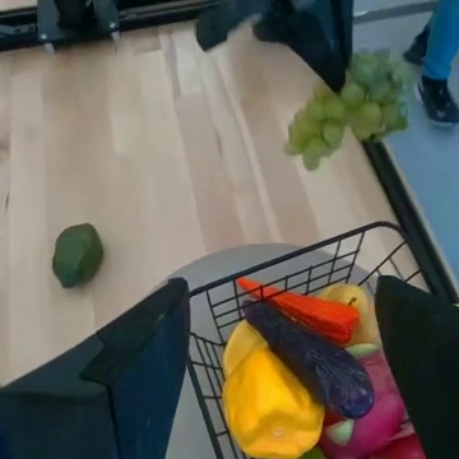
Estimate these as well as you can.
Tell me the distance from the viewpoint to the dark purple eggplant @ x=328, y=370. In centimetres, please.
30.8 centimeters

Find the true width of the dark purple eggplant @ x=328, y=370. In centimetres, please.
3.6 centimeters

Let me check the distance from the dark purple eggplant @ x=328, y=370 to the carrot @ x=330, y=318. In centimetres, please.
6.7 centimeters

